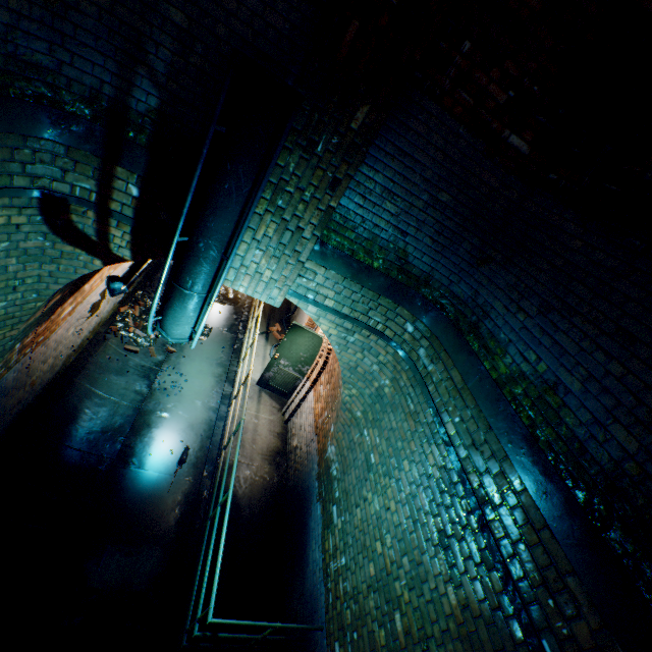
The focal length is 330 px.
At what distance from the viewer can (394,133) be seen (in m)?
3.14

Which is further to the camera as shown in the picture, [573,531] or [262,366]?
[262,366]

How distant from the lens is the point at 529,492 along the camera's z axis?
2.51 m

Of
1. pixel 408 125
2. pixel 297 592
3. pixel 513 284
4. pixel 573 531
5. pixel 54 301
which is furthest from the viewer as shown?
pixel 297 592

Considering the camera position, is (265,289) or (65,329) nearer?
(265,289)

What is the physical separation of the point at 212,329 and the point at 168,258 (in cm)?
770

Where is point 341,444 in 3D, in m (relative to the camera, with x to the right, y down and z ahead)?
(0.25, 1.86, 5.12)

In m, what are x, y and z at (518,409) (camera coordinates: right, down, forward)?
(1.67, 0.72, 2.84)

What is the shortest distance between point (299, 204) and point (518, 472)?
10.2ft

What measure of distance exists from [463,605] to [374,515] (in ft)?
4.59

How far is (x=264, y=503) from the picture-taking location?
6.01 metres

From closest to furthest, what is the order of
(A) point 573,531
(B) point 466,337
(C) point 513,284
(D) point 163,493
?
(A) point 573,531, (C) point 513,284, (B) point 466,337, (D) point 163,493

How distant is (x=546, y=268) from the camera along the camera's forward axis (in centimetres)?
310

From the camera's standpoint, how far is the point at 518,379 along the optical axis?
9.66 feet

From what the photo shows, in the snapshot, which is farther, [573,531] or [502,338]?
[502,338]

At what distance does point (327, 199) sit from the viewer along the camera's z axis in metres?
3.34

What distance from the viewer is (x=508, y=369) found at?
3.06 metres

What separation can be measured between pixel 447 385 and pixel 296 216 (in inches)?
97.9

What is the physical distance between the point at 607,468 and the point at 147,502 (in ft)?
22.3

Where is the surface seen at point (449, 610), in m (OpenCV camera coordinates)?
(1.02, 2.36, 2.70)

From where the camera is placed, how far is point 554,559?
221 cm

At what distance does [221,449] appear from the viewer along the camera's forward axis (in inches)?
251

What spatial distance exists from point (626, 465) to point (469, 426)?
4.11ft
